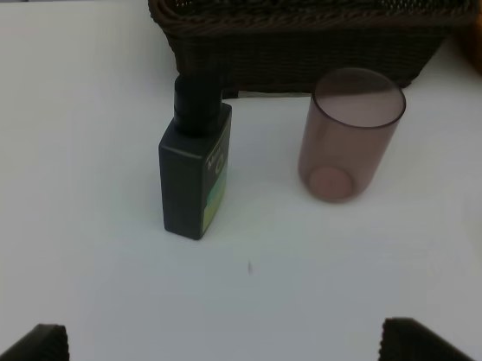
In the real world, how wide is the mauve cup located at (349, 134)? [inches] Around 2.5 inches.
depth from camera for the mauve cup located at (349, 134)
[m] Around 0.378 meters.
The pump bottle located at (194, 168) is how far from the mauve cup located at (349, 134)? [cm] Around 11.7 centimeters.
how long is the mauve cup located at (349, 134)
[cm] Around 11.1 centimeters.
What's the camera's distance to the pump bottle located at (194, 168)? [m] Around 0.347 meters.
